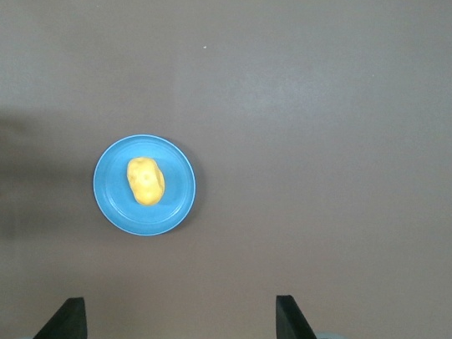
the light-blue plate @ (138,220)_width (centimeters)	19.7
